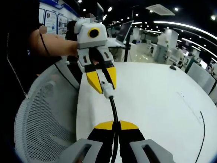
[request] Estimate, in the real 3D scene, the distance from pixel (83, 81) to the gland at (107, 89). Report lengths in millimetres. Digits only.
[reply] 319
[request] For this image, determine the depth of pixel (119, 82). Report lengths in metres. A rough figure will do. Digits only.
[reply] 0.43
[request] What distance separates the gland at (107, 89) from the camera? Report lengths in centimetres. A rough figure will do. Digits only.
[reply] 14
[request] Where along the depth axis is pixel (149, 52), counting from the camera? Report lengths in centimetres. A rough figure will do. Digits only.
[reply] 403
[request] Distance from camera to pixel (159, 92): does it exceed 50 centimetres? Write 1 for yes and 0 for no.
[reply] 0
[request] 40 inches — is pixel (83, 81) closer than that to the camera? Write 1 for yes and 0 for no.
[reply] 1
